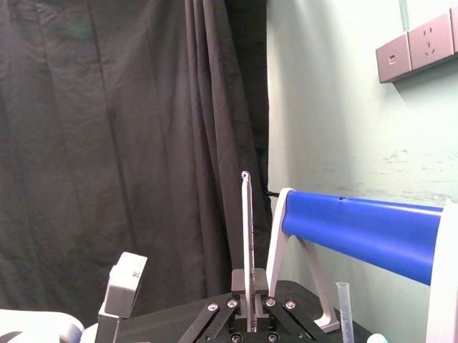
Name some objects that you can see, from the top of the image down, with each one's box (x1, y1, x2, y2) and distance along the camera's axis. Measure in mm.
- black curtain: [0, 0, 271, 325], 1114 mm
- wall power socket: [408, 12, 454, 70], 560 mm
- blue and white rack: [266, 189, 458, 343], 258 mm
- clear plastic tube: [336, 282, 354, 343], 418 mm

